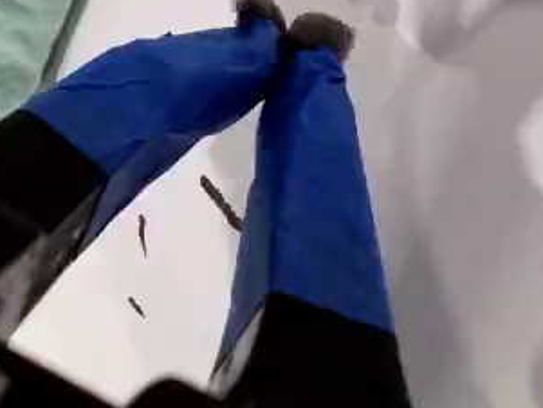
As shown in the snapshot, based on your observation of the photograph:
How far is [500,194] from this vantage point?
0.175 m

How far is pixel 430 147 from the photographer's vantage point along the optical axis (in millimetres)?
181

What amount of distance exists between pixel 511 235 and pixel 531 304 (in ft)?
0.045

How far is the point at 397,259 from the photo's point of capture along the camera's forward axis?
0.189m

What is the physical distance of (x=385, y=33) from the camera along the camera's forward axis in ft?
0.599

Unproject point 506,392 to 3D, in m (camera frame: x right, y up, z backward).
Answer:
(0.047, -0.037, -0.180)

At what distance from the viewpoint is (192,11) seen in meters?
0.209

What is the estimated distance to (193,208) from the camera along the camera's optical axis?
0.716ft

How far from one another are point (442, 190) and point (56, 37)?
0.116m

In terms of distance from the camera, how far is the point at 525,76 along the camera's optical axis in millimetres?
168

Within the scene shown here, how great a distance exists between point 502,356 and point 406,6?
0.239ft

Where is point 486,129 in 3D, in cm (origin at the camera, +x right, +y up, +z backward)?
(4.2, 1.5, -17.4)

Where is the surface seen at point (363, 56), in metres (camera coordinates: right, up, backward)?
(0.020, 0.031, -0.186)

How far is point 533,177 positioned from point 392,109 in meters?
0.032

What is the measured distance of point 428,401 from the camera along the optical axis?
0.624ft

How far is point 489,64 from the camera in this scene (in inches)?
6.75
